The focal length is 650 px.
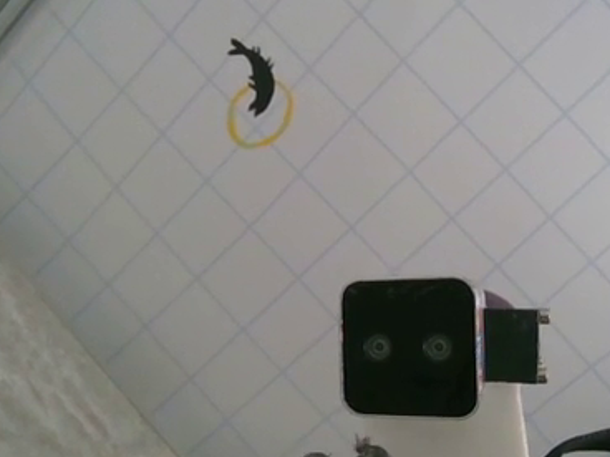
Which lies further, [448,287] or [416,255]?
[416,255]

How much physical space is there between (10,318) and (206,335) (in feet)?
0.672

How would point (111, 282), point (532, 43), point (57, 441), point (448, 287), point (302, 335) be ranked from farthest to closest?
1. point (111, 282)
2. point (302, 335)
3. point (532, 43)
4. point (57, 441)
5. point (448, 287)

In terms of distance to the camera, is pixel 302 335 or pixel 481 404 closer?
pixel 481 404

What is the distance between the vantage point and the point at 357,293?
0.197 metres

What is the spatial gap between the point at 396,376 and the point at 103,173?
2.082 feet

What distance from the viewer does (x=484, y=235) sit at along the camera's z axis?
662 mm

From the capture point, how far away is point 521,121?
64.9 cm

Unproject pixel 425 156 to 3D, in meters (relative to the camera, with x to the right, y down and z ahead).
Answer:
(0.125, -0.074, 0.673)

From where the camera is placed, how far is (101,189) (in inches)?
30.02

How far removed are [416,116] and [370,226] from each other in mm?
123

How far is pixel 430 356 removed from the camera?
0.189 metres

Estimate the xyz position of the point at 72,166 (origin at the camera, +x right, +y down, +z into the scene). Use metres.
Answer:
(-0.270, -0.071, 0.771)

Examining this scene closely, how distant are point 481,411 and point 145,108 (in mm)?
628

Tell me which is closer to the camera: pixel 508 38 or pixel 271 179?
pixel 508 38

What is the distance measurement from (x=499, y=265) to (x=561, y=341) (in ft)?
0.328

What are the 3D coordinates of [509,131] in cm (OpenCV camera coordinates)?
(20.7, -9.7, 65.2)

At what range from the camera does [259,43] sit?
70.9 cm

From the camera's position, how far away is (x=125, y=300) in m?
0.762

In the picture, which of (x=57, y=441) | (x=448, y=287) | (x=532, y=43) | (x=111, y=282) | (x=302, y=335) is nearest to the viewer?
(x=448, y=287)

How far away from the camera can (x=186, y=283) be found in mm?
743

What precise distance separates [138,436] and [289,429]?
169mm

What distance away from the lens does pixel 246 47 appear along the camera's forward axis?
713mm
